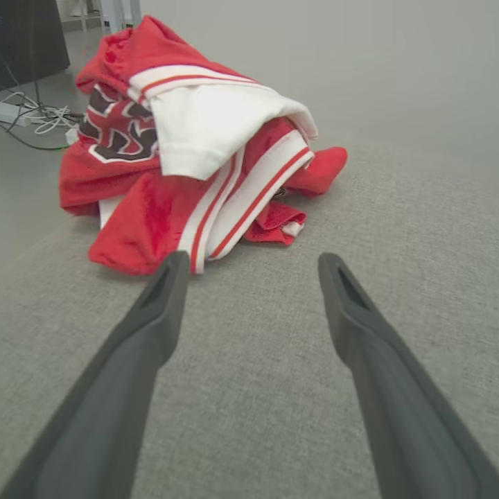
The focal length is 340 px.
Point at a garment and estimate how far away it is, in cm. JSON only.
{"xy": [188, 206], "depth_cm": 20.2}
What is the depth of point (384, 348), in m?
0.072
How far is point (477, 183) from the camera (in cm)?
33.9
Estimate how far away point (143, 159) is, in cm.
21.0
